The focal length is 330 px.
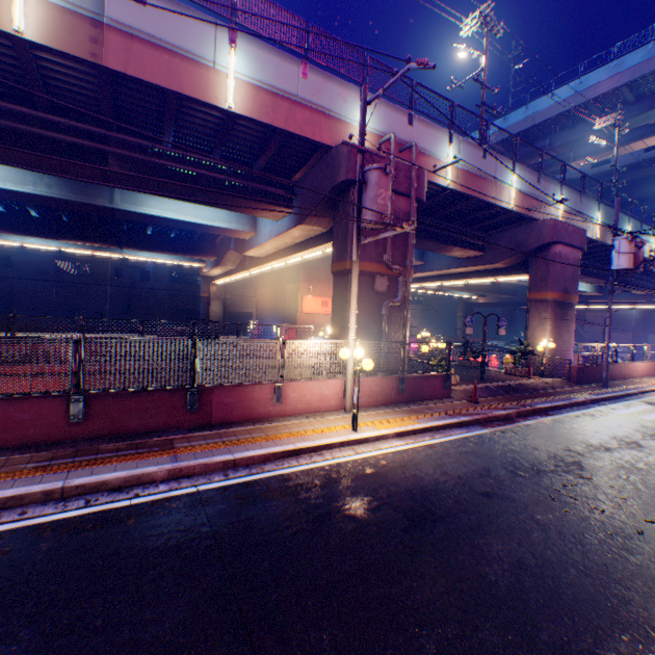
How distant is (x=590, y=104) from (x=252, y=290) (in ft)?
149

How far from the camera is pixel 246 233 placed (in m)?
20.3

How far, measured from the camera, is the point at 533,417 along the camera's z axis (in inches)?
462

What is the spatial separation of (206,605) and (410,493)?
380 cm

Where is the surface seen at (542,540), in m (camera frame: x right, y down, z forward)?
(3.20, 3.16, 4.97)

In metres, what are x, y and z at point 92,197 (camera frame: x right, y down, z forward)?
(-11.35, -6.30, 16.02)

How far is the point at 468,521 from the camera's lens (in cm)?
535

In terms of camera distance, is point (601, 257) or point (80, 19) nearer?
point (80, 19)

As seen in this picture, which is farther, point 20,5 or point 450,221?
point 450,221

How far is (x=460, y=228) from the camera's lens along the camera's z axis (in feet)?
67.7

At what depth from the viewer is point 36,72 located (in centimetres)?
910

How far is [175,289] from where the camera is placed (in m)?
47.4

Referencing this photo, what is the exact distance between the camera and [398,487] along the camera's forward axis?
6341 millimetres

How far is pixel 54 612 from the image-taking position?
134 inches

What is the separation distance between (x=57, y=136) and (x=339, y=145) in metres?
9.32

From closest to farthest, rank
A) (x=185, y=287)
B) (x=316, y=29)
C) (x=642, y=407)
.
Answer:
(x=316, y=29)
(x=642, y=407)
(x=185, y=287)

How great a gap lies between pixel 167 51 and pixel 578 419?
58.1ft

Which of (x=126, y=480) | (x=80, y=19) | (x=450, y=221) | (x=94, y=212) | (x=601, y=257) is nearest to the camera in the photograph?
(x=126, y=480)

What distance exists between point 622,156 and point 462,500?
55332mm

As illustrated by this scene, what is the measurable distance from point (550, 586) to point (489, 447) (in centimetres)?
479

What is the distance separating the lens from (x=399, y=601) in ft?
12.3

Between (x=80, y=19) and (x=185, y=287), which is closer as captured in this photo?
(x=80, y=19)

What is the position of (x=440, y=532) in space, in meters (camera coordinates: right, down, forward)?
(1.70, 3.08, 5.02)
